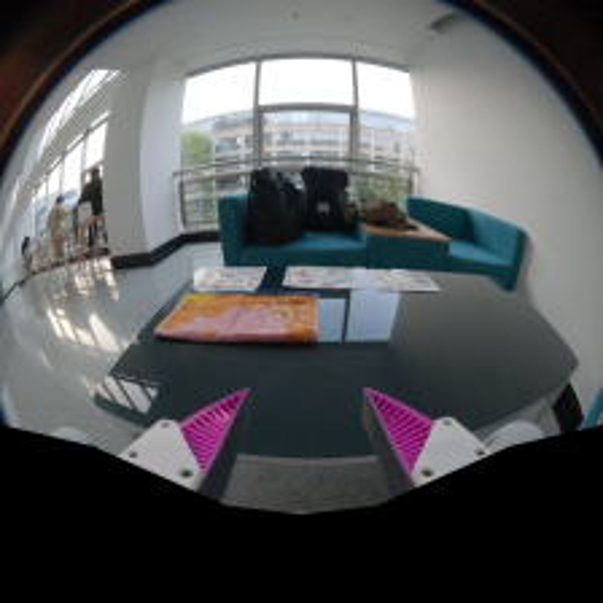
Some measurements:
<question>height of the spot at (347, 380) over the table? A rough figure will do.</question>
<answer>~0.00 meters</answer>
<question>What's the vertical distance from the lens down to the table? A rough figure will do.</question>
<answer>~0.28 meters</answer>
